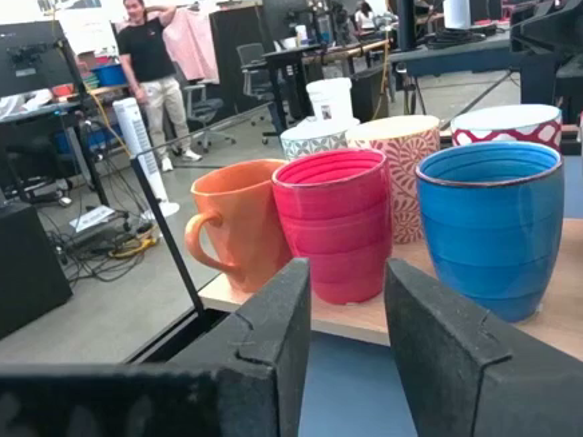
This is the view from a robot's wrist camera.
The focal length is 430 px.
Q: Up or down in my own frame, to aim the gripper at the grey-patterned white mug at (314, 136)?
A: down
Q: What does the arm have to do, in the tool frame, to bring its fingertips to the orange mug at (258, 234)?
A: left by 5.1 centimeters / down by 8.7 centimeters / forward by 21.8 centimeters
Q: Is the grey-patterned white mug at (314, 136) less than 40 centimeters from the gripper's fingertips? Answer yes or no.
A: yes
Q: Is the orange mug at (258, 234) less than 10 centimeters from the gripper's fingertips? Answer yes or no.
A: no
